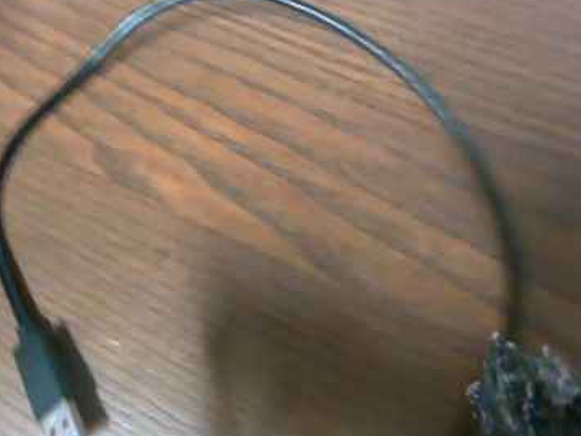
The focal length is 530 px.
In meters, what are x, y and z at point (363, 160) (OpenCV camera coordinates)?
(0.026, -0.021, 0.199)

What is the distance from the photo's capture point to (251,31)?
8.77 inches

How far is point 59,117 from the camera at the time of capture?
20.8 centimetres

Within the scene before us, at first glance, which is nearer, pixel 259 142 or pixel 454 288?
pixel 454 288

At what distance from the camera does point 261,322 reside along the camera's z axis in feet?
0.578

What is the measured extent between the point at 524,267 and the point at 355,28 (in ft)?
0.368

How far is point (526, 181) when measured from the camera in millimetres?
196

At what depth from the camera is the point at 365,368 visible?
0.562ft

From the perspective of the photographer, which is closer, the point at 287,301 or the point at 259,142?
the point at 287,301

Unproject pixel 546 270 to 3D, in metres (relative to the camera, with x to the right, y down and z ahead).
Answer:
(0.080, 0.017, 0.184)

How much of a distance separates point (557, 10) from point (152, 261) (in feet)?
0.606

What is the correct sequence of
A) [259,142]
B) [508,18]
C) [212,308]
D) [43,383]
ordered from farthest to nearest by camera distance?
[508,18], [259,142], [212,308], [43,383]

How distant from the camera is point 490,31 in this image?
0.724ft

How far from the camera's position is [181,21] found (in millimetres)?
225

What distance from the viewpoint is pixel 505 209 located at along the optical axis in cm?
19.2

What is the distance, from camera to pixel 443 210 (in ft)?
0.629

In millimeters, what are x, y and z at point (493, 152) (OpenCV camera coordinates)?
(71, -23, 200)

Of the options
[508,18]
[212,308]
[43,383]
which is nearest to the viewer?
[43,383]

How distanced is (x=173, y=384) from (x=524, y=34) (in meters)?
0.186

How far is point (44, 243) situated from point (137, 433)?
0.077 m

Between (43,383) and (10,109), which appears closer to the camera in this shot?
(43,383)

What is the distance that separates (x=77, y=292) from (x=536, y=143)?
17.1 centimetres
